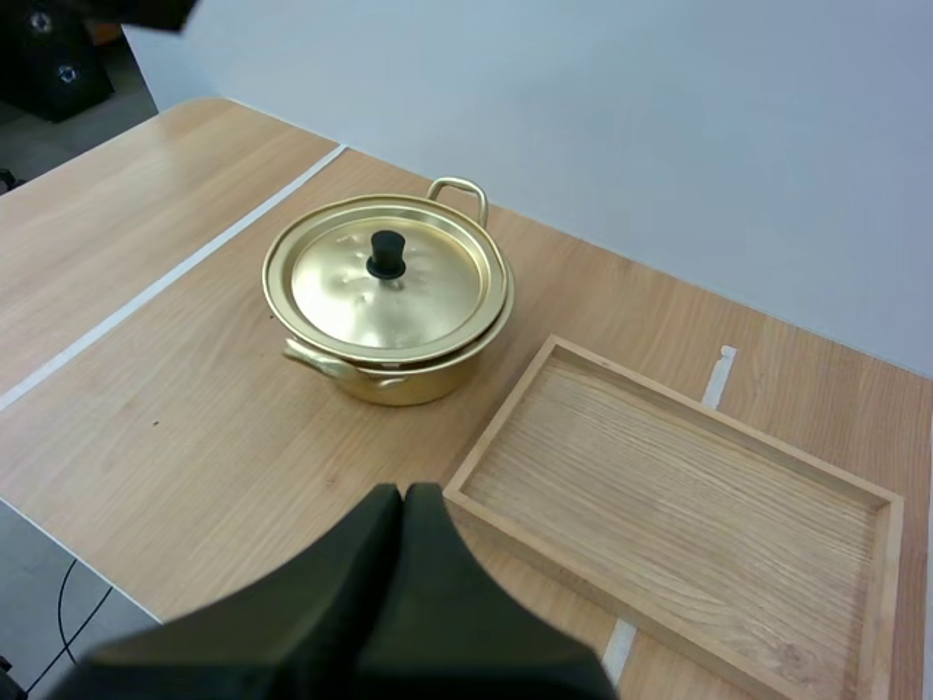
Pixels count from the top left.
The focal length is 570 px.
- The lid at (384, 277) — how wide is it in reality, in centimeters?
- Approximately 16.6cm.
